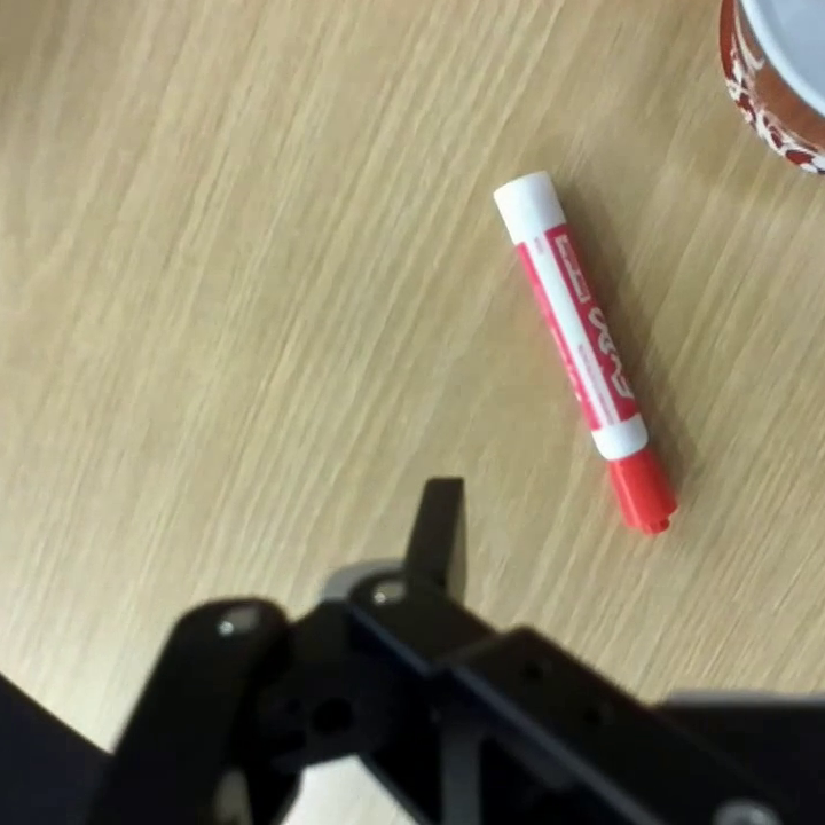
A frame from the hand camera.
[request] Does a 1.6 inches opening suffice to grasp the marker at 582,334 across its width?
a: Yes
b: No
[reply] a
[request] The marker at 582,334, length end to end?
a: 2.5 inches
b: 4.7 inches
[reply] b
